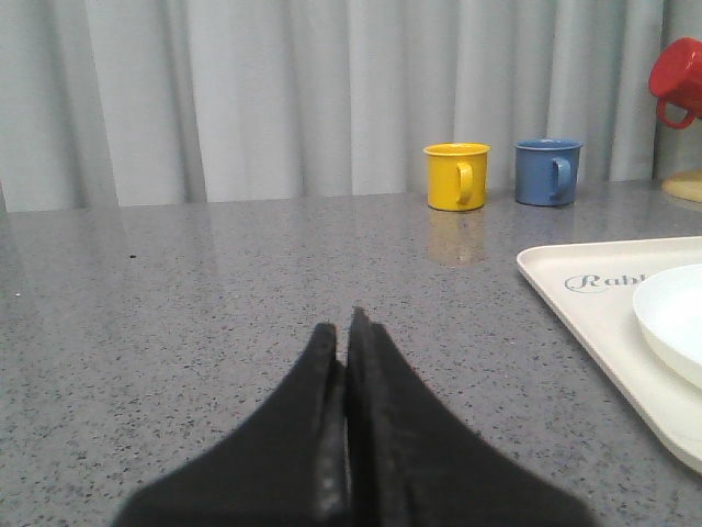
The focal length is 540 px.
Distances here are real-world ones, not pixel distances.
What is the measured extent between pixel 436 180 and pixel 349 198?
0.142 metres

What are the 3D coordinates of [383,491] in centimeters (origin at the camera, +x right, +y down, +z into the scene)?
(0.4, 3.2, 6.9)

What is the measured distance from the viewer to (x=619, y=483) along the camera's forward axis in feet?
0.722

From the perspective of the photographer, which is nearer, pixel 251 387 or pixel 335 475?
pixel 335 475

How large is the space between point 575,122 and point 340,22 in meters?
0.327

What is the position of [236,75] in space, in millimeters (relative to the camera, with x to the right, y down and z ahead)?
(-145, -205, 676)

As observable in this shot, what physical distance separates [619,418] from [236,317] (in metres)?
0.247

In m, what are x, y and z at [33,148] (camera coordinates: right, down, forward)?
(-0.408, -0.116, 0.695)

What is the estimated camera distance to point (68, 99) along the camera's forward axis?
2.292ft

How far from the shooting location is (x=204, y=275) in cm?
47.4

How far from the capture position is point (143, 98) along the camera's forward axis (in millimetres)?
684

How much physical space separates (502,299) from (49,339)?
0.317 meters

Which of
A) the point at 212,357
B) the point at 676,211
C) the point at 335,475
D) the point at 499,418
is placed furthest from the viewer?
the point at 676,211

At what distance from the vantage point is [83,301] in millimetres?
432

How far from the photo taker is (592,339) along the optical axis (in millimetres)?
325

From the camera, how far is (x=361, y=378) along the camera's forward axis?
0.324 ft

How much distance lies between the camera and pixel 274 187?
72.4 centimetres

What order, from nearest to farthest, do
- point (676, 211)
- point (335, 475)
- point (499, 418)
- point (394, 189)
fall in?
point (335, 475) → point (499, 418) → point (676, 211) → point (394, 189)

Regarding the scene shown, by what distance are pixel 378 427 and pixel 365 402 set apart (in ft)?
0.040

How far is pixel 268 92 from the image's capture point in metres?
0.684

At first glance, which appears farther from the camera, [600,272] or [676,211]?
[676,211]

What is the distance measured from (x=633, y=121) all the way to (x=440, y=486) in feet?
2.478
